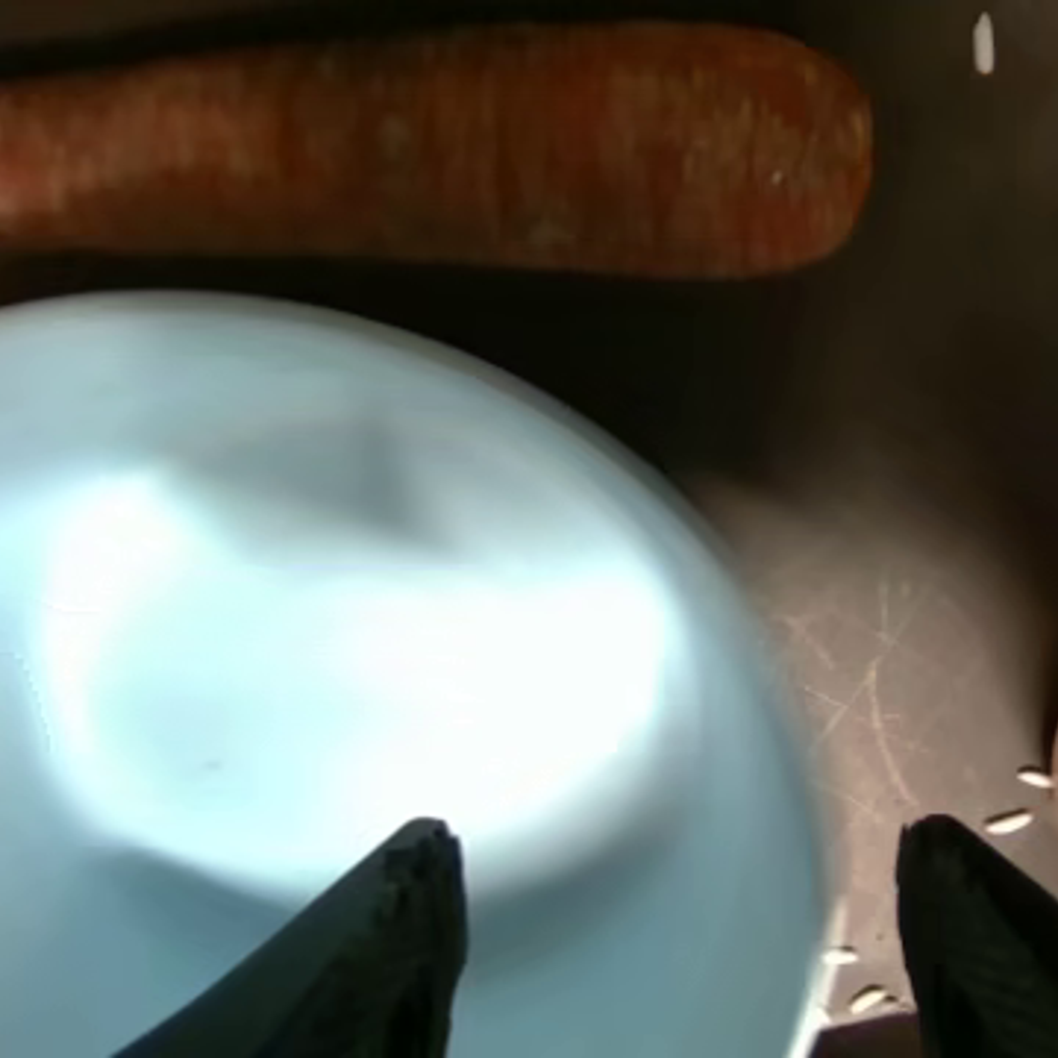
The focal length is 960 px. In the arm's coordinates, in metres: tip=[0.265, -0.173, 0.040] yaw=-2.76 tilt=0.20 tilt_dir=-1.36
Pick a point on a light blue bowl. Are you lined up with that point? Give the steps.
Light blue bowl: at (210, 589)
Where the gripper would land: (654, 692)
Offset right in the image: about -0.060 m
Offset up in the image: about 0.015 m
Image right, in the arm's axes = (cos(yaw), sin(yaw)) = (cos(-2.76), sin(-2.76)) = (-0.928, -0.372)
Image up, in the arm's axes = (-sin(yaw), cos(yaw)) = (0.372, -0.928)
Move = offset right * image right + offset up * image up = -0.060 * (-0.928, -0.372) + 0.015 * (0.372, -0.928) = (0.061, 0.008) m
Target = tip + move = (0.265, -0.173) + (0.061, 0.008) = (0.326, -0.165) m
Distance to move = sqrt(0.061^2 + 0.008^2) = 0.062 m
Lined up (within 0.02 m)? 0.062 >= 0.02, so no
